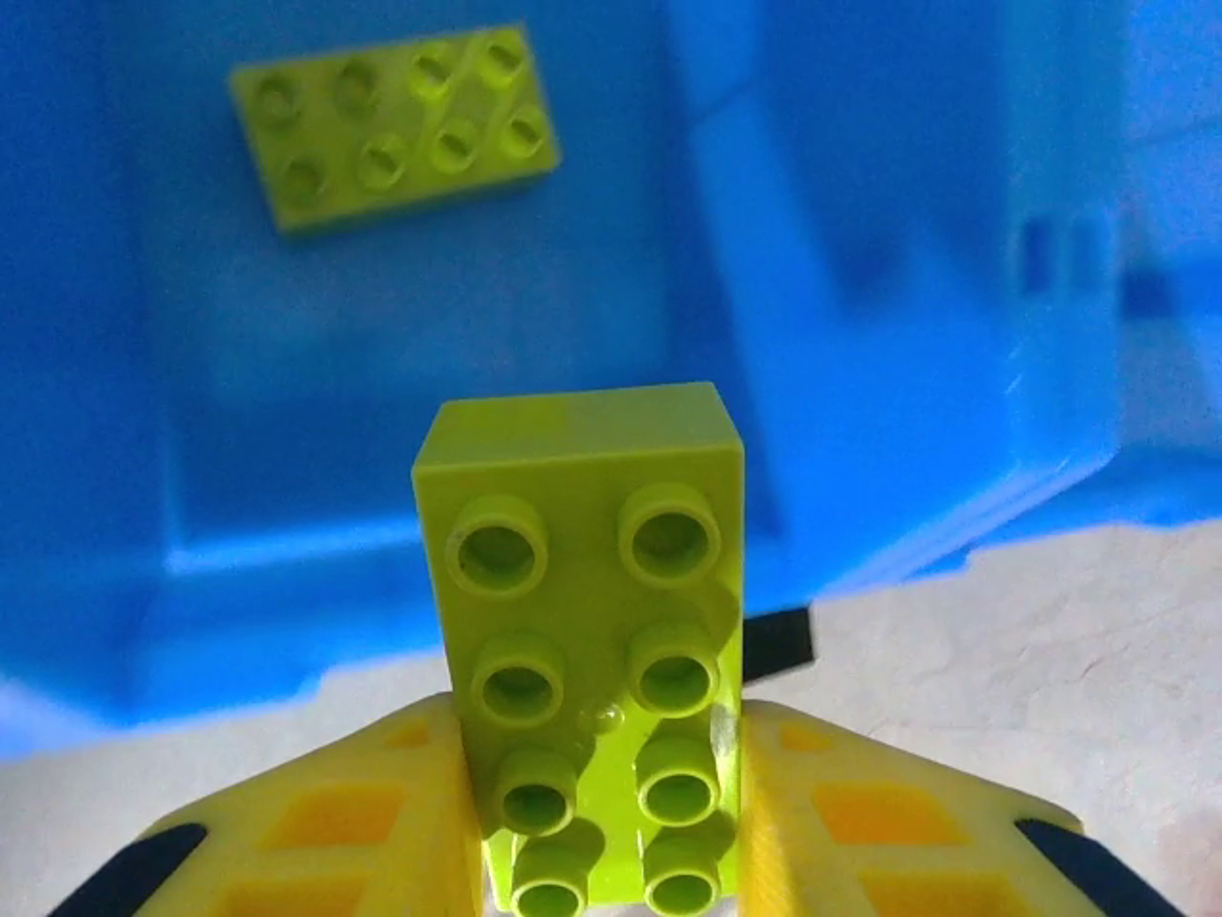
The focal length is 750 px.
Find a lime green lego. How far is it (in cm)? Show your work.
Location: (583, 514)
Endpoints: (448, 667), (740, 646)
Size in the image = √((740 − 448)² + (667 − 646)²) = 293 px
Physical size ≈ 3.1 cm
Distance = focal length × physical size / size in the image = 750 × 3.1 / 293 = 7.9 cm
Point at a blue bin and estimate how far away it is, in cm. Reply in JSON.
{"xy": [837, 209], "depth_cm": 13.8}
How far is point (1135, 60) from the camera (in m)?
0.22
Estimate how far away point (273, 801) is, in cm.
6.7
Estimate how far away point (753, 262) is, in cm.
16.5
